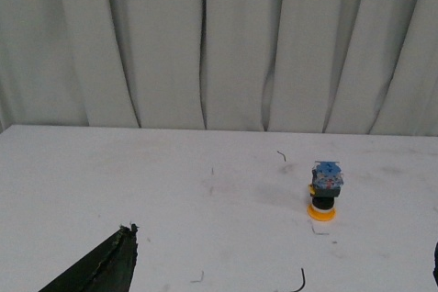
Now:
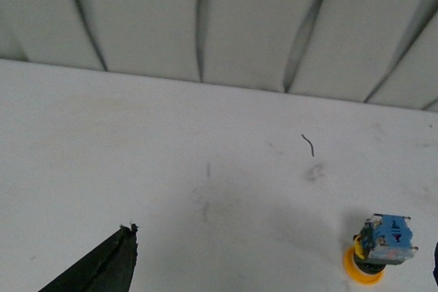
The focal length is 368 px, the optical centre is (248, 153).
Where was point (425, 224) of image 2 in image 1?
[367, 191]
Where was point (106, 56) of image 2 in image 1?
[141, 116]
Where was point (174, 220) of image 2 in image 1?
[191, 196]
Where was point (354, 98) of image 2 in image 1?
[314, 130]
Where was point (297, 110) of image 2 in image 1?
[274, 139]
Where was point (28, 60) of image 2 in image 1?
[89, 125]
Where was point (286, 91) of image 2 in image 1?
[266, 130]
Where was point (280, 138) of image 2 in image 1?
[262, 153]
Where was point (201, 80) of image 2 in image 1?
[206, 127]
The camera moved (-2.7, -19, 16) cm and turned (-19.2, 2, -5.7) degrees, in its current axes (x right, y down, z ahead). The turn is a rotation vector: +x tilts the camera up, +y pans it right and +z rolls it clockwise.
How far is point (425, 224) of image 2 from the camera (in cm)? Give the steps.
Same point in image 1: (367, 191)
Lens distortion: small
With the camera's turn undone = (367, 191) rotated by (19.2, -2, 5.7) degrees = (357, 78)
Shift in y = 78 - 224 = -146 px
Pixels from centre = 78 - 153 = -75 px
Depth = (focal length × move down - pixels from centre × move ahead) / shift = (368 × (-19) - (-75) × 16) / (-146) = (-6992 - (-1200)) / (-146) = -5792 / (-146) = 39.7 cm
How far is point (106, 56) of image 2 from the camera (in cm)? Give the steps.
Same point in image 1: (141, 116)
Lens distortion: small
With the camera's turn undone = (141, 116) rotated by (19.2, -2, 5.7) degrees = (126, -32)
Shift in y = -32 - 56 = -88 px
Pixels from centre = -32 - 153 = -185 px
Depth = (focal length × move down - pixels from centre × move ahead) / shift = (368 × (-19) - (-185) × 16) / (-88) = (-6992 - (-2960)) / (-88) = -4032 / (-88) = 45.8 cm
